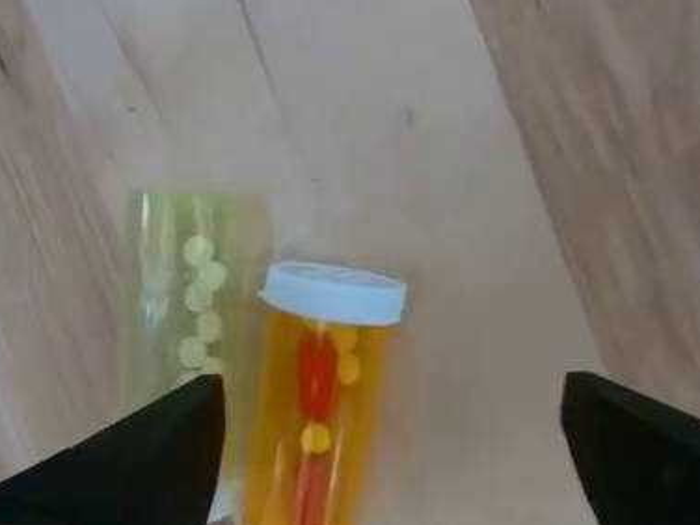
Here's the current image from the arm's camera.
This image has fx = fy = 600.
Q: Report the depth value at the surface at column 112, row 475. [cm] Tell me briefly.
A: 7 cm or so.
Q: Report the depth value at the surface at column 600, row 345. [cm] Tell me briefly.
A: 12 cm or so.
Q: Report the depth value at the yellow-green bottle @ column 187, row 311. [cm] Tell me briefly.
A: 13 cm or so.
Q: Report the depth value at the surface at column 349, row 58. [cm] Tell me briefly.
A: 13 cm or so.
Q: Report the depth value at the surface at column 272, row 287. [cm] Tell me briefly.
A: 11 cm or so.
